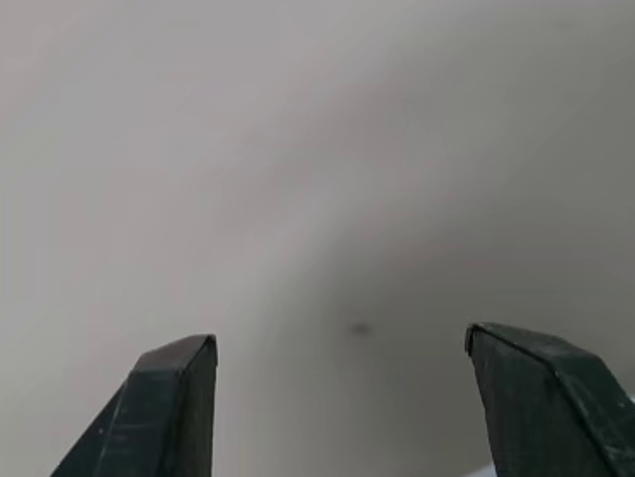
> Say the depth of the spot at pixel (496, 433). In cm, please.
Roughly 10.5 cm.
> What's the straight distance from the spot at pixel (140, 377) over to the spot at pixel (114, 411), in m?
Roughly 0.007 m.
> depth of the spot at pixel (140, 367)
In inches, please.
Roughly 3.2 in.
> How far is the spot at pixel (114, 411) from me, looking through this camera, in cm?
Roughly 7.2 cm.
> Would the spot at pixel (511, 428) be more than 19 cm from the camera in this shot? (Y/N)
N.
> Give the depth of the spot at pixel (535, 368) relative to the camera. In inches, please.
Roughly 3.4 in.
